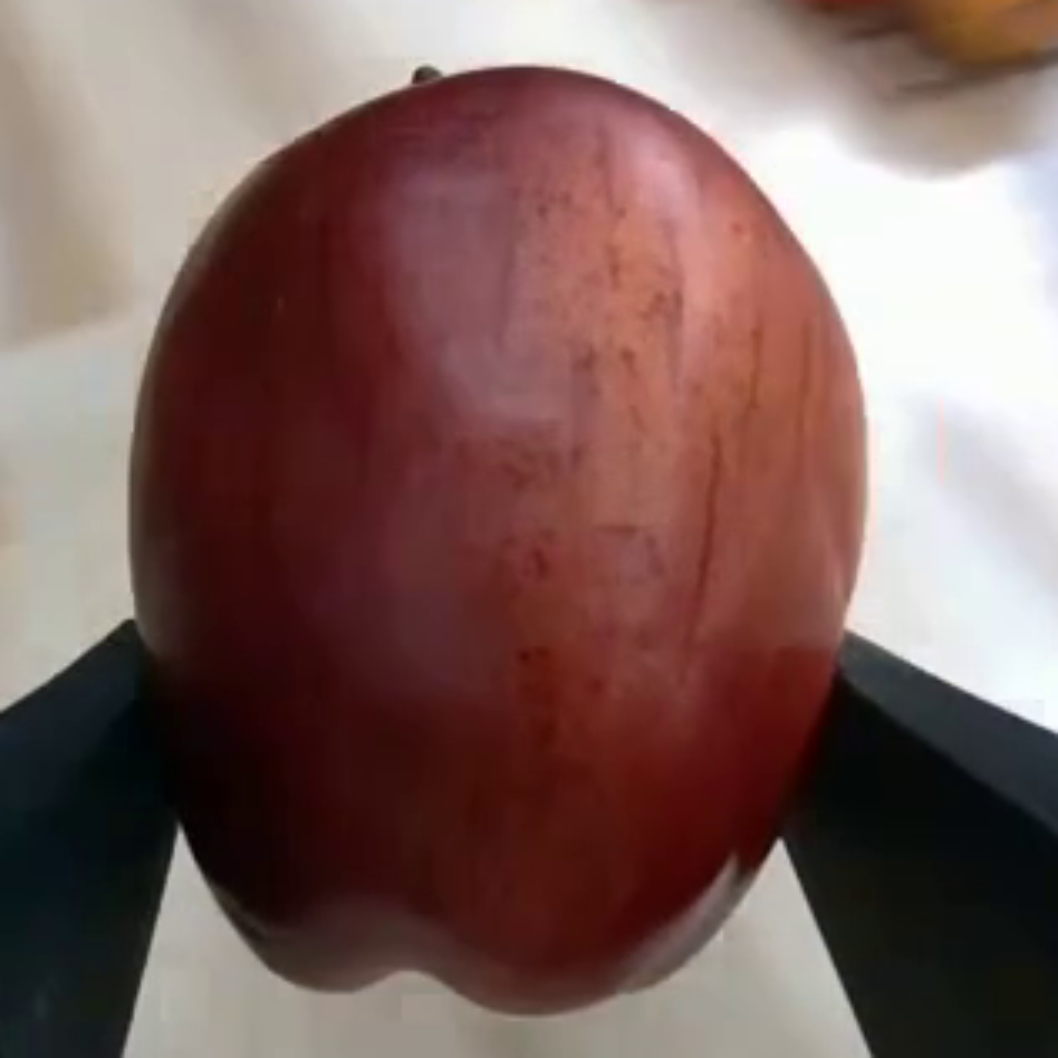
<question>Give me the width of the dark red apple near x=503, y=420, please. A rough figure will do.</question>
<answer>around 57 millimetres</answer>
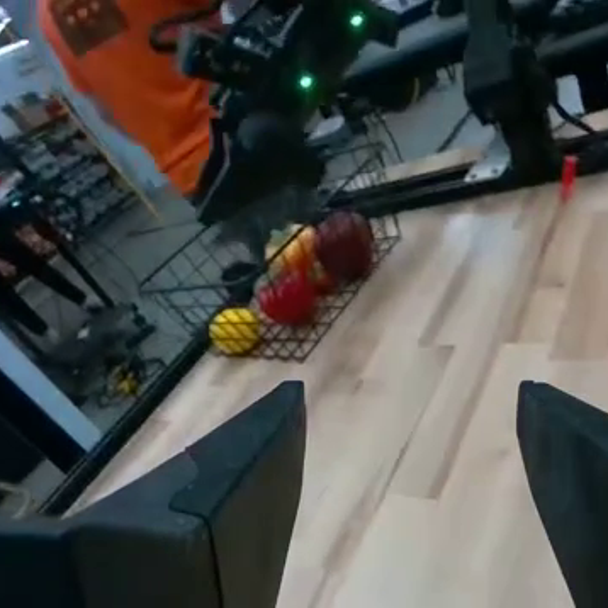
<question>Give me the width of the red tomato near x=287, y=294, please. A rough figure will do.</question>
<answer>around 65 millimetres</answer>
